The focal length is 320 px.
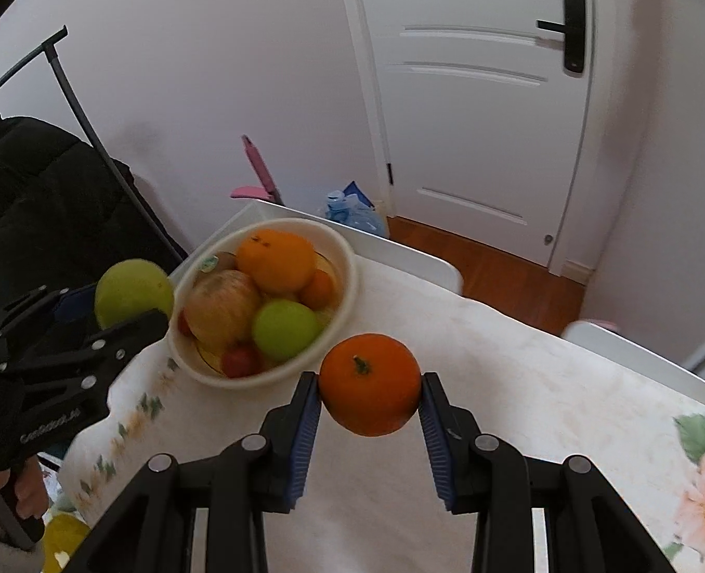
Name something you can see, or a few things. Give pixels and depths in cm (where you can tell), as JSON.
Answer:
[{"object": "white floral cloth", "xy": [547, 415], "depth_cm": 19.1}, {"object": "blue bag", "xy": [356, 212], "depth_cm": 94.5}, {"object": "bowl", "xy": [347, 280], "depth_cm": 27.4}, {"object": "black jacket", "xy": [18, 196]}, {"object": "white door", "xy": [480, 102], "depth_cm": 86.0}]

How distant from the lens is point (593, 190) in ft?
2.611

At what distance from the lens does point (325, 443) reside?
21.6 centimetres

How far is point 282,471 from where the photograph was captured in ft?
0.218

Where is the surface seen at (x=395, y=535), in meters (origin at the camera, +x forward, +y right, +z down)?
(0.162, 0.027, 0.163)

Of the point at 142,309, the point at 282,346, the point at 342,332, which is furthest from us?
the point at 342,332

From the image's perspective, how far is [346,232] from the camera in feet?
1.034

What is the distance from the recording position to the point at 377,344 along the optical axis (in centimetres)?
11.1

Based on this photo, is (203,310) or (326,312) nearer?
(203,310)

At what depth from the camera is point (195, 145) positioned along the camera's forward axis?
2.259ft

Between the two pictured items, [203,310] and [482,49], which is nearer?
[203,310]

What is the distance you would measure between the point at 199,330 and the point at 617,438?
34.7 centimetres

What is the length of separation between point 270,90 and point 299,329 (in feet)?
2.766

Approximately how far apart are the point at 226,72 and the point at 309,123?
0.363 metres

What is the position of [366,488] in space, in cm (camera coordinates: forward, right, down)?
(18.8, 0.8, 13.8)

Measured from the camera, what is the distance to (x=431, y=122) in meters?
1.036

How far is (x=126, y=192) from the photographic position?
44.4cm

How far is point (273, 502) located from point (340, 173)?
1.227 metres
